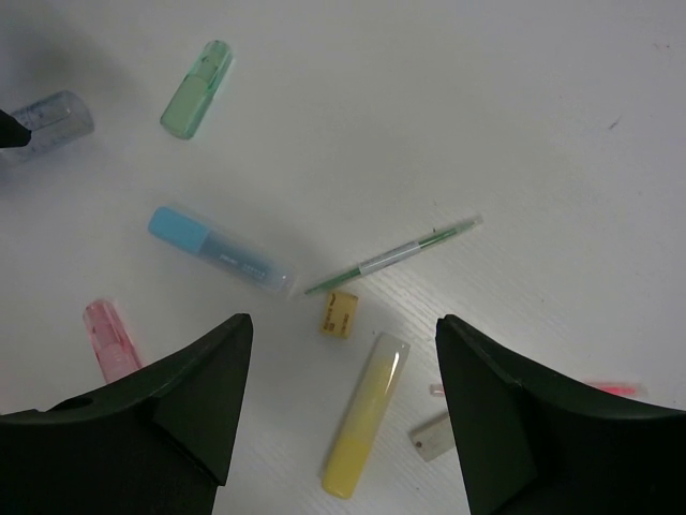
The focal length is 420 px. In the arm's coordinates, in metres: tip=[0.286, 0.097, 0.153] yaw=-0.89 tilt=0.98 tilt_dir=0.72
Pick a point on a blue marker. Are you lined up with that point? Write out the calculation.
Blue marker: pixel (182, 231)
Where the gripper would land if lowered vertically: (359, 319)
Offset right in the image: about -0.131 m
Offset up in the image: about 0.067 m
Image right, in the arm's axes = (cos(yaw), sin(yaw)) = (cos(-0.89), sin(-0.89)) = (0.629, -0.777)
Image up, in the arm's axes = (-sin(yaw), cos(yaw)) = (0.777, 0.629)
Move = offset right * image right + offset up * image up = -0.131 * (0.629, -0.777) + 0.067 * (0.777, 0.629) = (-0.030, 0.144) m
Goal = tip + move = (0.286, 0.097) + (-0.030, 0.144) = (0.256, 0.241) m
Length of the move = sqrt((-0.030)^2 + 0.144^2) = 0.147 m
Lined up (within 0.02 m)? 0.147 >= 0.02, so no
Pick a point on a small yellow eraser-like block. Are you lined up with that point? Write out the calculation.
Small yellow eraser-like block: pixel (341, 305)
Where the gripper would land if lowered vertically: (359, 319)
Offset right in the image: about -0.012 m
Offset up in the image: about 0.011 m
Image right, in the arm's axes = (cos(yaw), sin(yaw)) = (cos(-0.89), sin(-0.89)) = (0.629, -0.777)
Image up, in the arm's axes = (-sin(yaw), cos(yaw)) = (0.777, 0.629)
Move = offset right * image right + offset up * image up = -0.012 * (0.629, -0.777) + 0.011 * (0.777, 0.629) = (0.001, 0.016) m
Goal = tip + move = (0.286, 0.097) + (0.001, 0.016) = (0.287, 0.113) m
Length of the move = sqrt(0.001^2 + 0.016^2) = 0.016 m
Lined up (within 0.02 m)? 0.016 < 0.02, so yes
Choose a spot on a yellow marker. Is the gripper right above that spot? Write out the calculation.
Yellow marker: pixel (375, 391)
Where the gripper would land if lowered vertically: (359, 319)
Offset right in the image: about 0.012 m
Offset up in the image: about -0.051 m
Image right, in the arm's axes = (cos(yaw), sin(yaw)) = (cos(-0.89), sin(-0.89)) = (0.629, -0.777)
Image up, in the arm's axes = (-sin(yaw), cos(yaw)) = (0.777, 0.629)
Move = offset right * image right + offset up * image up = 0.012 * (0.629, -0.777) + (-0.051) * (0.777, 0.629) = (-0.032, -0.041) m
Goal = tip + move = (0.286, 0.097) + (-0.032, -0.041) = (0.254, 0.056) m
Length of the move = sqrt((-0.032)^2 + (-0.041)^2) = 0.052 m
Lined up (within 0.02 m)? 0.052 >= 0.02, so no
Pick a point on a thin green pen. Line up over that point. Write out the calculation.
Thin green pen: pixel (405, 251)
Where the gripper would land if lowered vertically: (359, 319)
Offset right in the image: about 0.036 m
Offset up in the image: about 0.051 m
Image right, in the arm's axes = (cos(yaw), sin(yaw)) = (cos(-0.89), sin(-0.89)) = (0.629, -0.777)
Image up, in the arm's axes = (-sin(yaw), cos(yaw)) = (0.777, 0.629)
Move = offset right * image right + offset up * image up = 0.036 * (0.629, -0.777) + 0.051 * (0.777, 0.629) = (0.062, 0.004) m
Goal = tip + move = (0.286, 0.097) + (0.062, 0.004) = (0.348, 0.101) m
Length of the move = sqrt(0.062^2 + 0.004^2) = 0.062 m
Already lined up (within 0.02 m)? 0.062 >= 0.02, so no
